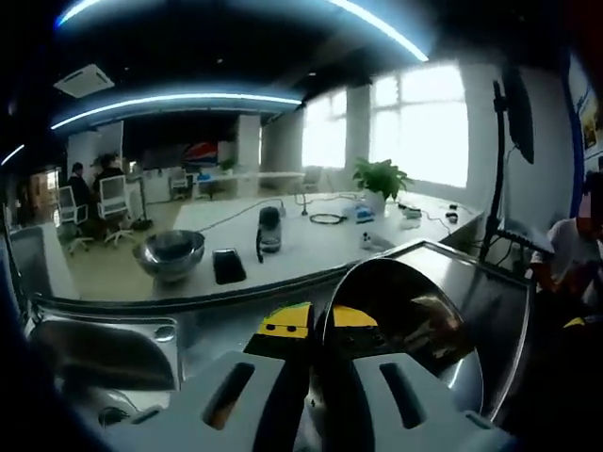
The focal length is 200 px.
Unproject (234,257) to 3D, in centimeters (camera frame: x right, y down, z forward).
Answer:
(-21.4, 11.8, 54.3)

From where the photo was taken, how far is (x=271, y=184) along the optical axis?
4804 mm

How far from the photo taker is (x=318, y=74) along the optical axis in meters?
3.19

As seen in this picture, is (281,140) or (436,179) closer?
(436,179)

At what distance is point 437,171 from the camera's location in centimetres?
237.8

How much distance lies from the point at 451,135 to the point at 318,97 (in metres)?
3.24

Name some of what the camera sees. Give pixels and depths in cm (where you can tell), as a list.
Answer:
- shiny steel bowl [415, 330]: 15.2 cm
- potted plant [377, 179]: 118.2 cm
- steel sink basin [104, 358]
- black phone [228, 266]: 50.0 cm
- dark bottle [268, 232]: 59.2 cm

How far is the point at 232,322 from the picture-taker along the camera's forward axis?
0.26 meters

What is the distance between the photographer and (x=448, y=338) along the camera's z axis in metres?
0.14

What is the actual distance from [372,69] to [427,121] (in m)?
1.50

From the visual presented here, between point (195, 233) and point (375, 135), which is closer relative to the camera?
point (195, 233)

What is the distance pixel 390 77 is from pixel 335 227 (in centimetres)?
330.3

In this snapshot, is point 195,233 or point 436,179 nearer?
point 195,233

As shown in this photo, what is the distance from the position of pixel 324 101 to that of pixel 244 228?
437.5cm

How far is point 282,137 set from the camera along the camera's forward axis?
5.74 meters

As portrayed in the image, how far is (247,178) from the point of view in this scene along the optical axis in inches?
139.65

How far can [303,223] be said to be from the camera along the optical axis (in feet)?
2.94

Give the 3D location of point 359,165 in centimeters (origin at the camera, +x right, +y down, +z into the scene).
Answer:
(34.8, -34.9, 129.8)
